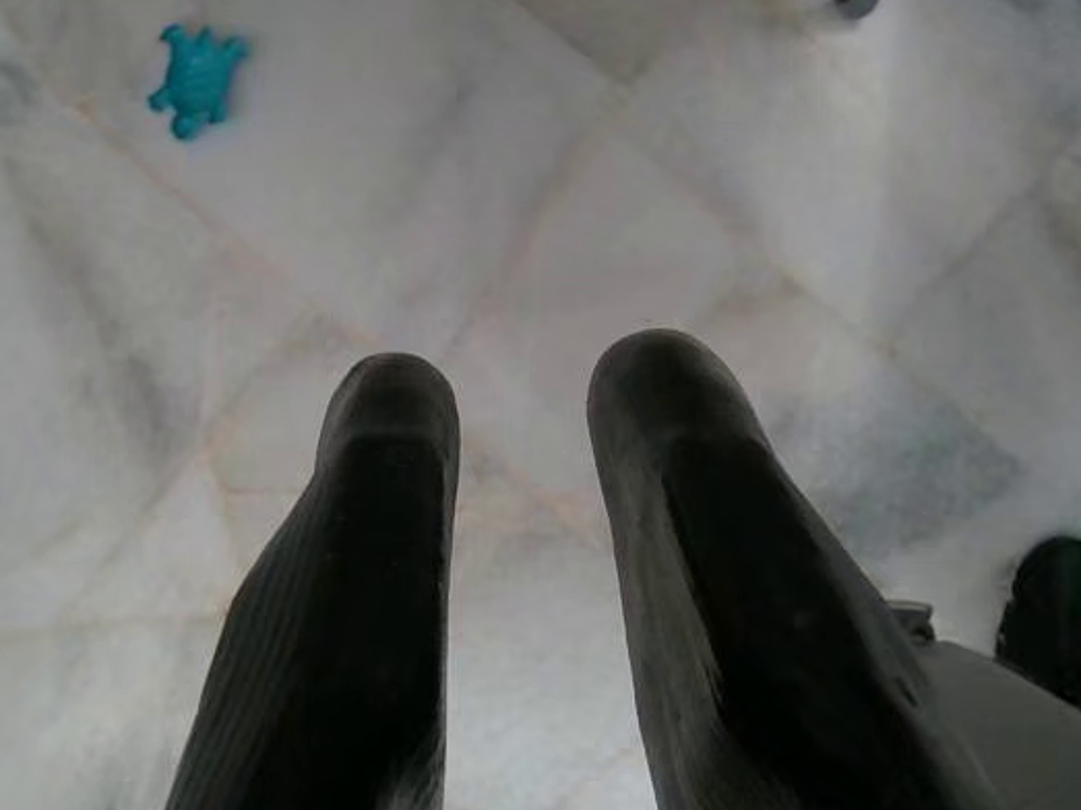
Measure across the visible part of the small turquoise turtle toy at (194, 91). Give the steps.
Physical span ~ 9.5 cm
Edge pixels: (185, 142), (207, 28)
Span in the image = sqrt((207 - 185)**2 + (142 - 28)**2) = 116 px
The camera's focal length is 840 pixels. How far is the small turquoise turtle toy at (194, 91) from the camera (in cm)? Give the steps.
Distance from the camera = focal length * physical span / span in the image = 840 * 9.5 / 116 = 68.8 cm
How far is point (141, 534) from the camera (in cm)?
68.5
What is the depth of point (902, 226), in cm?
63.0
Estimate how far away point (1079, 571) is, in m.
0.594
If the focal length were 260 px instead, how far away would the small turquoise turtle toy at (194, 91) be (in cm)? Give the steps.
Distance from the camera = focal length * physical span / span in the image = 260 * 9.5 / 116 = 21.3 cm
